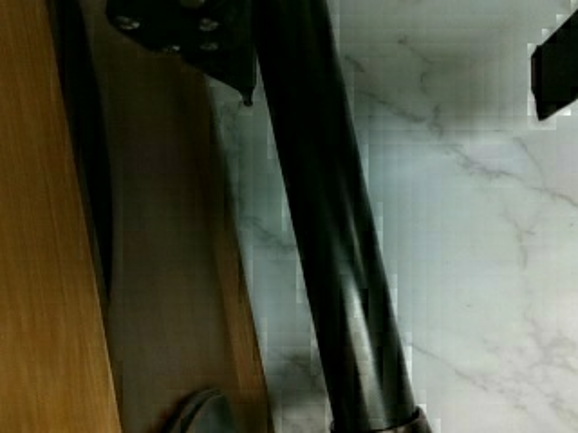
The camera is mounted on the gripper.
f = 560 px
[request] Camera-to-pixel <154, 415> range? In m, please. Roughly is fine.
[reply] 0.13
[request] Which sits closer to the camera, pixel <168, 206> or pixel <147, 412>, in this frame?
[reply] pixel <147, 412>
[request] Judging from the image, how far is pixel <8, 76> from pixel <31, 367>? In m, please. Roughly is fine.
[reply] 0.06
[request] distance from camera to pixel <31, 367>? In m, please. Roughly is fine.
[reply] 0.11
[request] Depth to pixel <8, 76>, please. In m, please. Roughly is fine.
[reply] 0.11
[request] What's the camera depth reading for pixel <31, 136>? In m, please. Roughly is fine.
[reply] 0.11
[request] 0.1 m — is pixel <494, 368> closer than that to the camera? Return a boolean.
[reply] false
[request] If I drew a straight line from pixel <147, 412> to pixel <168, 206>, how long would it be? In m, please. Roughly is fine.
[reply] 0.06
